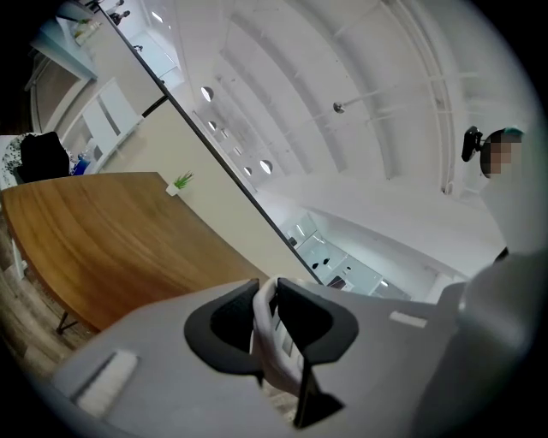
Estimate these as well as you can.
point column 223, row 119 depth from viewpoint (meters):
4.60
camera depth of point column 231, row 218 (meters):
0.67
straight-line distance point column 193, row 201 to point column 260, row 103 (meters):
4.56
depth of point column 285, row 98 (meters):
2.86
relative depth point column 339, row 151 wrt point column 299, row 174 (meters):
-1.95
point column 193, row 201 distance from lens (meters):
0.57
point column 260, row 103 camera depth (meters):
3.34
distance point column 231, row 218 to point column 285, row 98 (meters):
4.04
